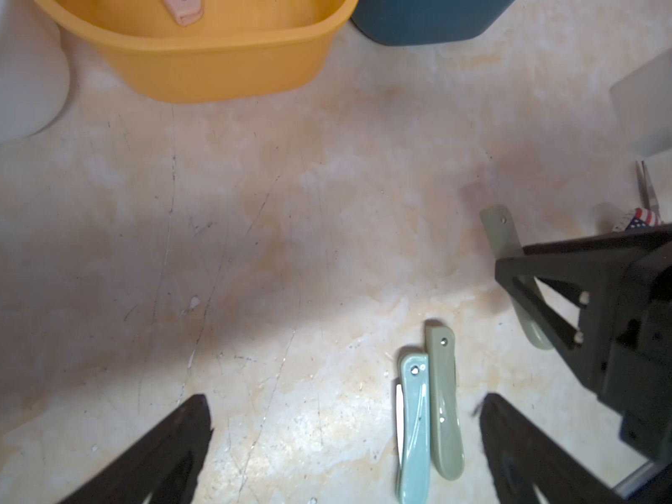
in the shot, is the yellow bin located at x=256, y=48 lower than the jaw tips No.
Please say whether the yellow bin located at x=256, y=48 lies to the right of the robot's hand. No.
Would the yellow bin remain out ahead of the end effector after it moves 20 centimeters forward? No.
